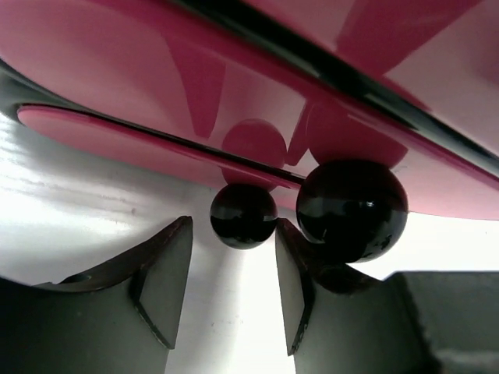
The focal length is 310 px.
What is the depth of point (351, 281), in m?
0.07
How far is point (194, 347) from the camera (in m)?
0.16
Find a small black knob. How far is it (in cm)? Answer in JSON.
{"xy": [243, 212], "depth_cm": 12.8}
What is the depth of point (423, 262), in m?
0.27
